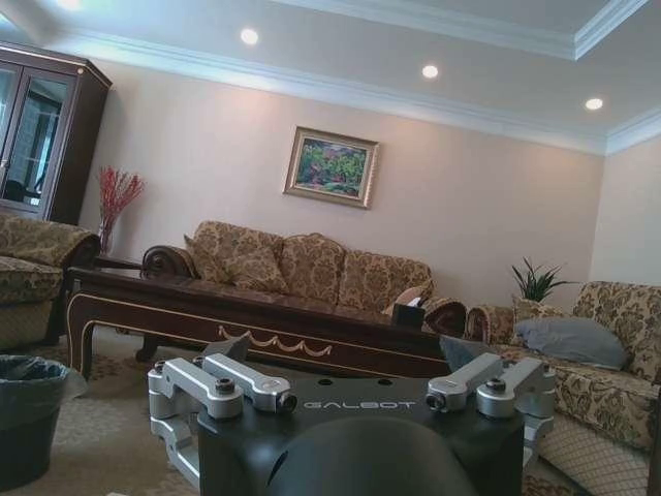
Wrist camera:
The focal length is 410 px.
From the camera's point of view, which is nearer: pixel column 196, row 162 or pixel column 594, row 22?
pixel column 594, row 22
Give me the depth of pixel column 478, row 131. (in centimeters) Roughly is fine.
392
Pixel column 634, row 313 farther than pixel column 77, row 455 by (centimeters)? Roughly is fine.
100
